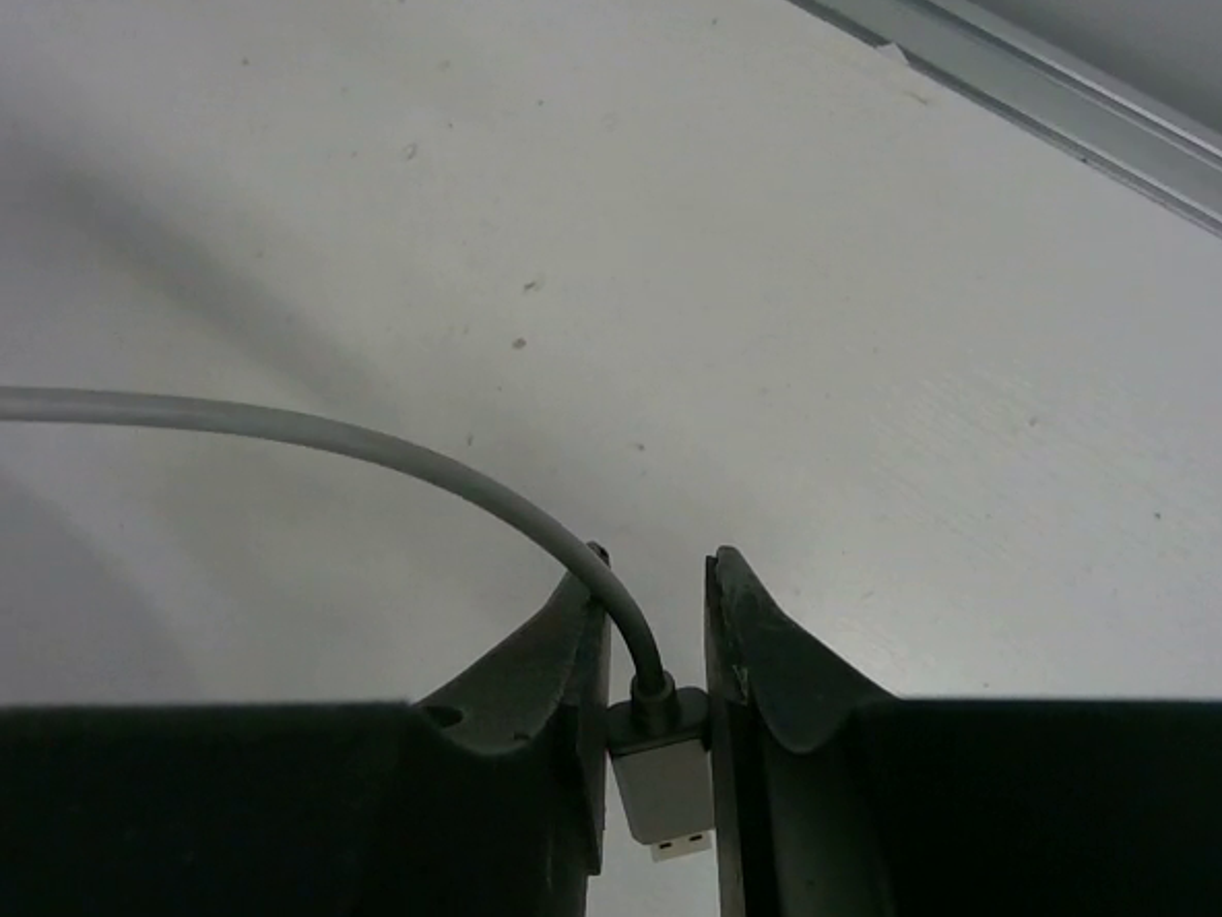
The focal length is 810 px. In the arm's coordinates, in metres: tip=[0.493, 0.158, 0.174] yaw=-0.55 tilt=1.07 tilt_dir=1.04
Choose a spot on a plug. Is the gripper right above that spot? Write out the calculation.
Plug: pixel (657, 732)
Going straight down, the gripper lands at: (683, 601)
Gap right in the picture ≈ 0.000 m
Gap up in the picture ≈ -0.026 m
Picture right, in the arm's axes = (cos(yaw), sin(yaw)) = (cos(-0.55), sin(-0.55)) = (0.853, -0.523)
Picture up, in the arm's axes = (-sin(yaw), cos(yaw)) = (0.523, 0.853)
Move = gap right × picture right + gap up × picture up = 0.000 × (0.853, -0.523) + (-0.026) × (0.523, 0.853) = (-0.014, -0.022) m
Target = tip + move = (0.493, 0.158) + (-0.014, -0.022) = (0.479, 0.136) m
Length of the move = √((-0.014)² + (-0.022)²) = 0.026 m
Lined up (within 0.02 m)? 0.026 ≥ 0.02, so no
